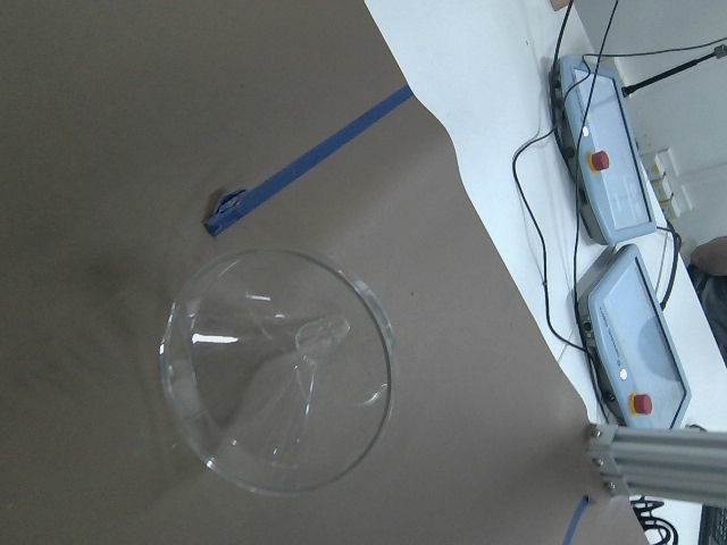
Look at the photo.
Is the surface at (717,410) less than 0.6 m out from the lens?
A. Yes B. No
=> B
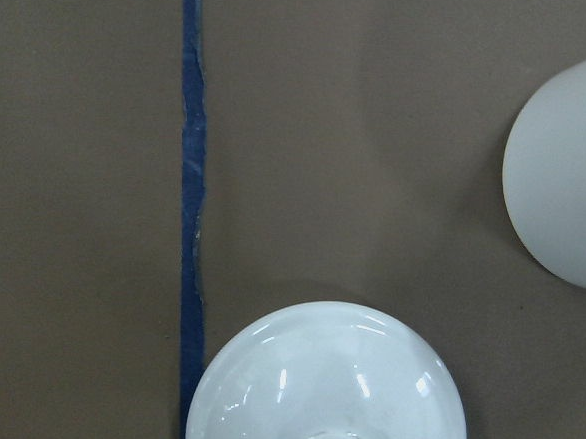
Is the surface at (562,220) less than 0.1 m out from the lens?
A. Yes B. No
=> B
